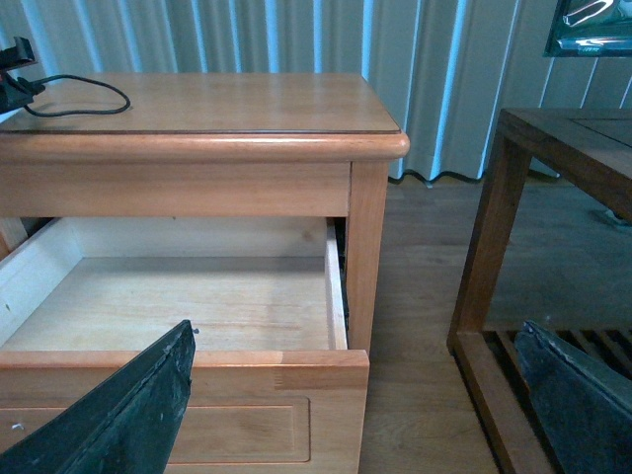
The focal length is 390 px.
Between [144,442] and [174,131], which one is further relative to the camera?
[174,131]

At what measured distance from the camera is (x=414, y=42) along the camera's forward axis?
1.365m

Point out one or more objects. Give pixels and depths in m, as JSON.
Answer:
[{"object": "dark wooden side table", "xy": [552, 147], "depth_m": 0.460}]

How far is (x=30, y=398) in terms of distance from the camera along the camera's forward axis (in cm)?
26.2

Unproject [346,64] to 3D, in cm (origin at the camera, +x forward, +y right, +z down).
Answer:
(141.5, 10.6, -64.0)

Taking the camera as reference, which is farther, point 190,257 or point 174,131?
point 190,257

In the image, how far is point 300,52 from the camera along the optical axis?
1.406 m

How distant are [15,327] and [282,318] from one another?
0.939ft

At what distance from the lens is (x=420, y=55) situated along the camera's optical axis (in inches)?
54.77

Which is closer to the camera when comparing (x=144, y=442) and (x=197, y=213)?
(x=144, y=442)

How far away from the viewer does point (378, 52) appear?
139.0 cm

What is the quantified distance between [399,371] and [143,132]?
0.613 metres

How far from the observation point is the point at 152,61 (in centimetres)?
140.9

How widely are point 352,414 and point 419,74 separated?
140.6 centimetres

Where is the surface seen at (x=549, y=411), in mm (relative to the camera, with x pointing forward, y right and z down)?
(87, 52, 38)

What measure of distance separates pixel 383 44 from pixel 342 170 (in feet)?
3.886

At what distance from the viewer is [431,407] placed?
68.4 centimetres

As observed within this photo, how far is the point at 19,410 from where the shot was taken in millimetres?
268
